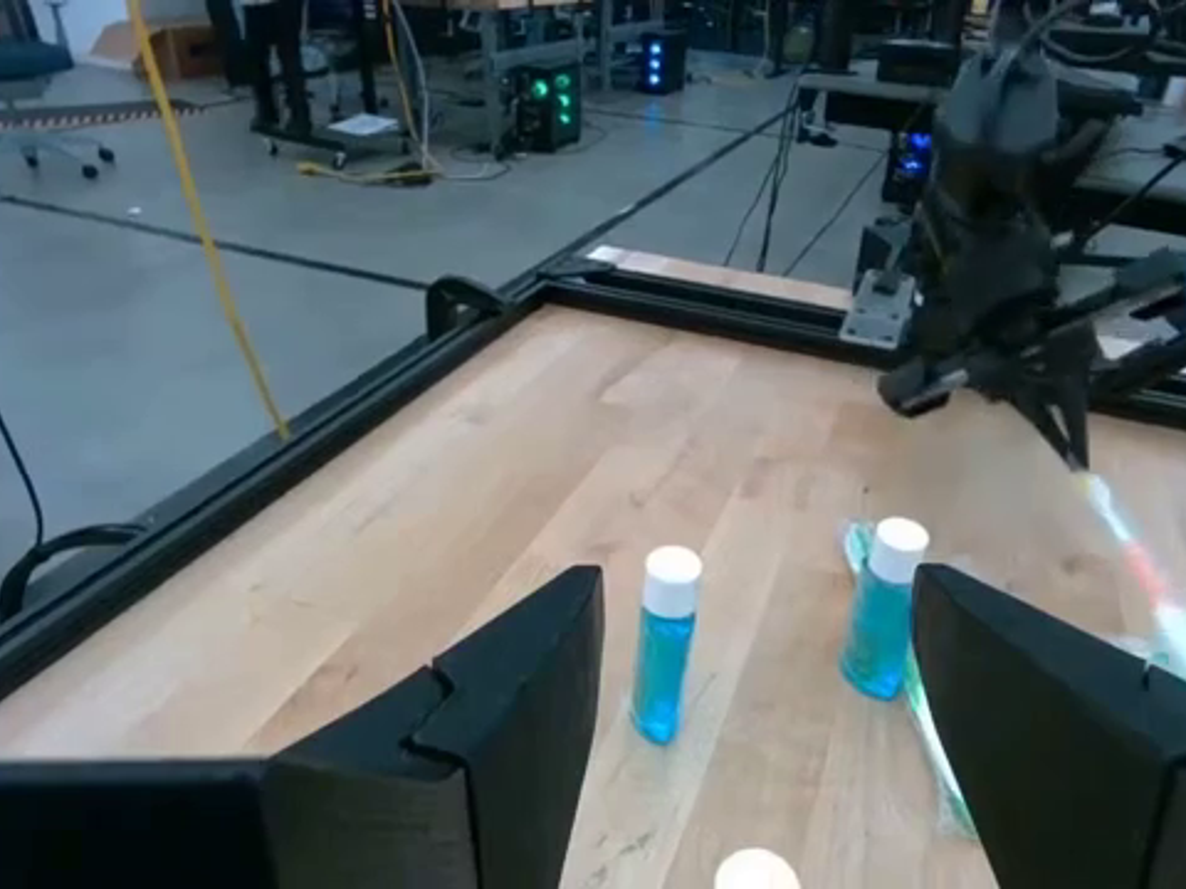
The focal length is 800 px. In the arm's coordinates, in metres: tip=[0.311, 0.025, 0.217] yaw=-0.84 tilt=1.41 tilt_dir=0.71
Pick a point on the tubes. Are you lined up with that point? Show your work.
Tubes: pixel (668, 645)
Going straight down, the gripper lands: below the picture
Error right in the picture ≈ -0.003 m
Error up in the picture ≈ 0.161 m
Picture right, in the arm's axes = (cos(yaw), sin(yaw)) = (cos(-0.84), sin(-0.84)) = (0.667, -0.745)
Picture up, in the arm's axes = (-sin(yaw), cos(yaw)) = (0.745, 0.667)
Move = error right × picture right + error up × picture up = -0.003 × (0.667, -0.745) + 0.161 × (0.745, 0.667) = (0.118, 0.110) m
Target = tip + move = (0.311, 0.025) + (0.118, 0.110) = (0.429, 0.135) m
Distance to move = √(0.118² + 0.110²) = 0.161 m
Lined up (within 0.02 m)? 0.161 ≥ 0.02, so no
